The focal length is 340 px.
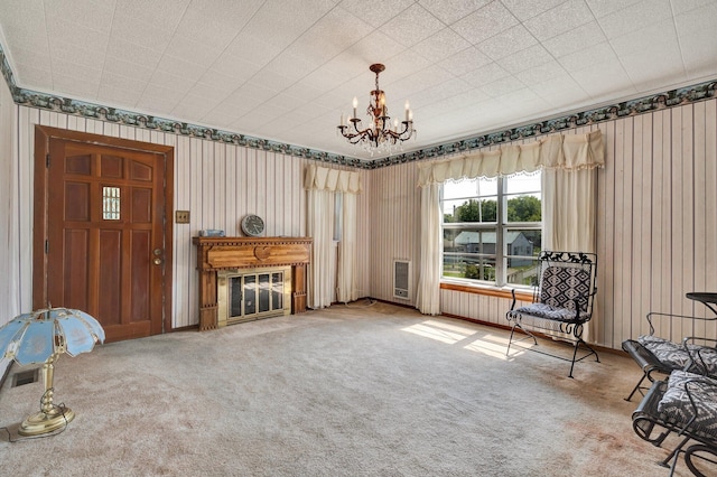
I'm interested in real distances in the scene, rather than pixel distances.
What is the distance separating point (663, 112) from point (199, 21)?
4.24 meters

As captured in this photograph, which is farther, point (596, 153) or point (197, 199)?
point (197, 199)

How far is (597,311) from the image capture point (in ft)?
12.4

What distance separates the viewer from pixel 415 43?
2564 millimetres

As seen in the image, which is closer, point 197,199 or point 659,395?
point 659,395

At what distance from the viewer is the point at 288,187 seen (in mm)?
5531

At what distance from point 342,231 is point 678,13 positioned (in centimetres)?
474

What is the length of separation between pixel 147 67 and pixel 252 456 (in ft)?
10.5

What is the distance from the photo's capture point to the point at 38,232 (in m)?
3.54

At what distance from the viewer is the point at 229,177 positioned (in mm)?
4883

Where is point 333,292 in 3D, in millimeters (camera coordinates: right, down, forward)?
(-452, 974, 6109)

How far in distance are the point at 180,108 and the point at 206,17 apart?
2.01m

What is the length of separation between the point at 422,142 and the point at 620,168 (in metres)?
2.58

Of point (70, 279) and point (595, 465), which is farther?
point (70, 279)

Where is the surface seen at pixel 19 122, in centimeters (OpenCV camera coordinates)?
(-342, -117, 344)

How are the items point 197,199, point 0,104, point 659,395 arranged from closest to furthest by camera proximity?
point 659,395
point 0,104
point 197,199

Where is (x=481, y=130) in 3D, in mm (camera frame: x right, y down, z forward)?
(1686, -1486, 4684)

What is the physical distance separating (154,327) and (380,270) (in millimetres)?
3669

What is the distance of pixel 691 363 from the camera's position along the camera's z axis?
7.16ft

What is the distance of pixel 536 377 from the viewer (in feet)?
9.98

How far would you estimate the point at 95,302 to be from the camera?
3.89 m

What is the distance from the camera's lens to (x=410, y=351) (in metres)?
3.70

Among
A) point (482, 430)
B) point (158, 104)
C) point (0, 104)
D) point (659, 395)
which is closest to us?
point (659, 395)
